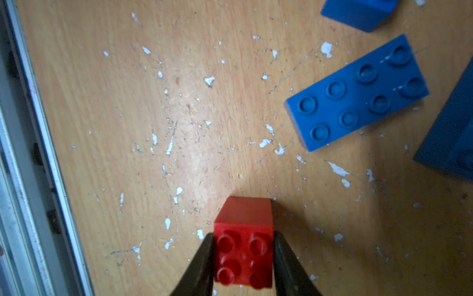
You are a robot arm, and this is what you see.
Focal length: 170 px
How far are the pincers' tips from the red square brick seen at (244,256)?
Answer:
0.010 metres
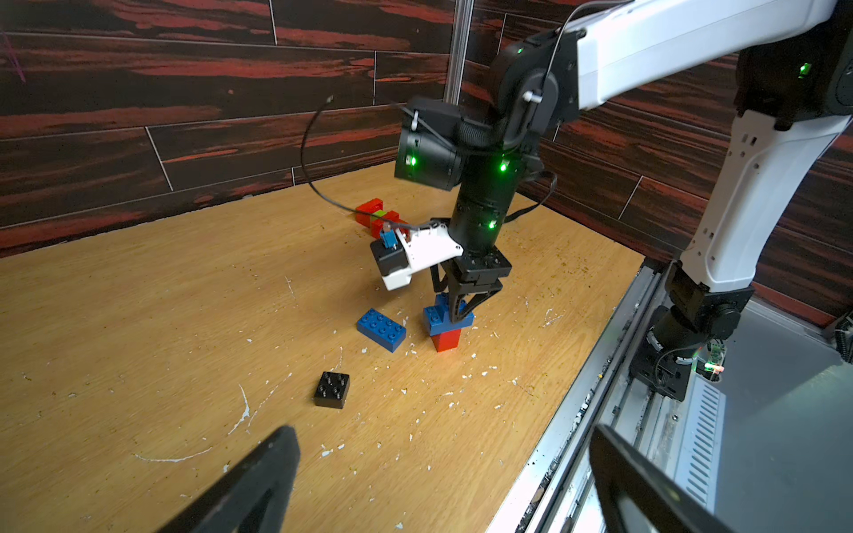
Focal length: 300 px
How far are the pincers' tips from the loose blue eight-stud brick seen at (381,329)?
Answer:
0.328 metres
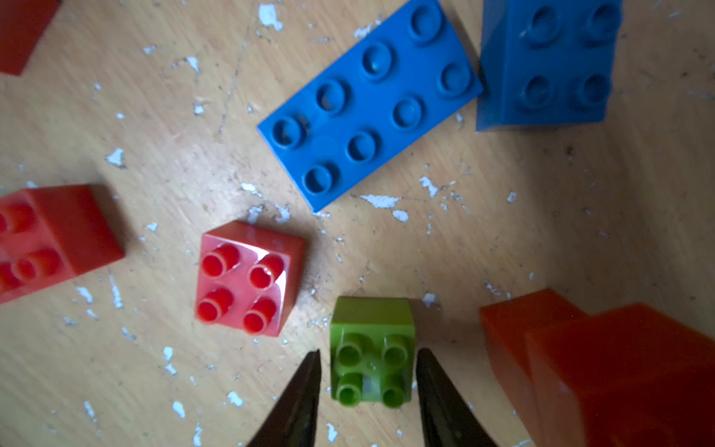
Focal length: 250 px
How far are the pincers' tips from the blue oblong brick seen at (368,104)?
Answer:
0.086 metres
